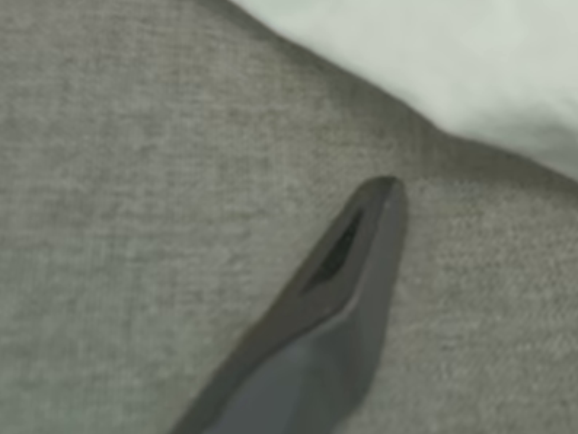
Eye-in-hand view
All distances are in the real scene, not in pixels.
### How far is the spot at (x=555, y=169) from the spot at (x=82, y=194)? Use a full sentence.
The vector from the spot at (x=555, y=169) to the spot at (x=82, y=194) has a length of 63 millimetres.

### Estimate how far from the lens the spot at (x=338, y=229) is. Use a full sentence.
The distance between the lens and the spot at (x=338, y=229) is 94 millimetres.

### Need depth of the spot at (x=124, y=348) from the camera. Use a full sentence.
The camera sees the spot at (x=124, y=348) at a depth of 91 millimetres.

### Determine whether the spot at (x=555, y=169) is positioned at a distance of less than 40 millimetres from the camera.
no

### Let me know the depth of the spot at (x=201, y=302). Use a full sentence.
The camera is separated from the spot at (x=201, y=302) by 93 millimetres.

### What distance separates the spot at (x=201, y=302) from the spot at (x=488, y=251)? Use a full sentence.
The actual distance between the spot at (x=201, y=302) and the spot at (x=488, y=251) is close to 37 millimetres.

### How far from the camera would you say the spot at (x=289, y=278) is? Use a full sentence.
Measured from the camera, the spot at (x=289, y=278) is 94 millimetres away.

